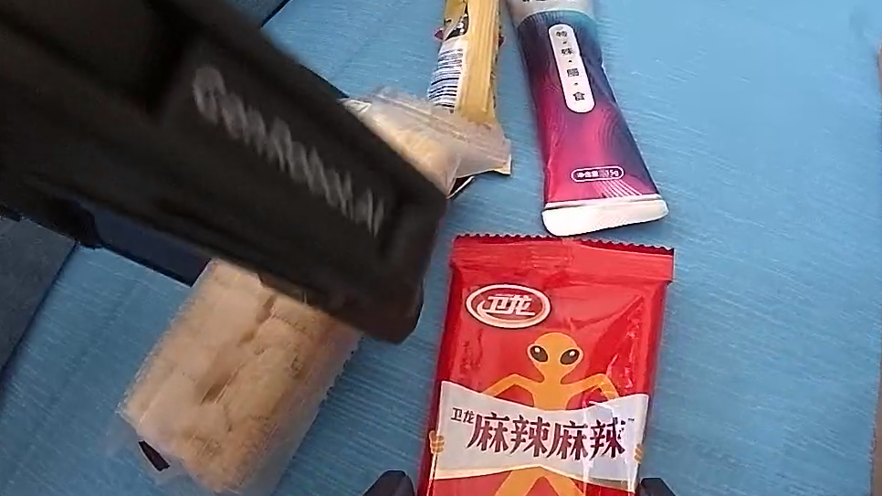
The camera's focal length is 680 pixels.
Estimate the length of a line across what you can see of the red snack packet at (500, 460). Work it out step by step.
True size ≈ 4.5 cm
Edge pixels: (427, 455), (635, 470)
Apparent size = sqrt((635 - 427)^2 + (470 - 455)^2) = 209 px
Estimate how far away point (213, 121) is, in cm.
6.4
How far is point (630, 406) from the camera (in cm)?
14.9
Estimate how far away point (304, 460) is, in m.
0.169
